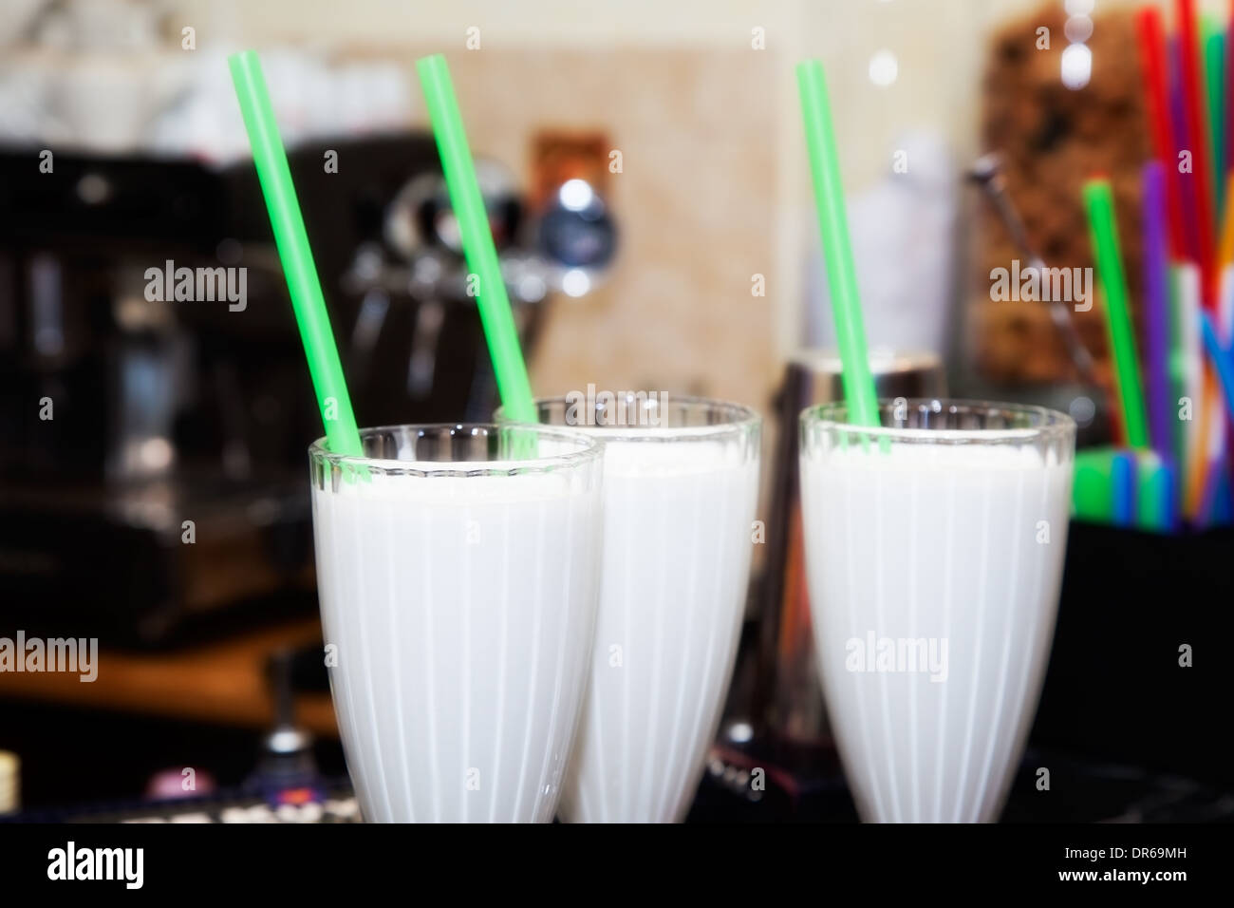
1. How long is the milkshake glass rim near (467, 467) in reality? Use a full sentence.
The maximum extent of the milkshake glass rim near (467, 467) is roughly 3.3 inches.
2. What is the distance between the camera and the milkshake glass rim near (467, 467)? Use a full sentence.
From the viewpoint of this photo, the milkshake glass rim near (467, 467) is 25.4 inches away.
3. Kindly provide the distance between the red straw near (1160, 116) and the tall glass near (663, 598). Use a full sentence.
Taking depth into account, the red straw near (1160, 116) and the tall glass near (663, 598) are 12.3 inches apart.
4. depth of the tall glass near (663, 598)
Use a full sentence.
The distance from the camera to the tall glass near (663, 598) is 28.2 inches.
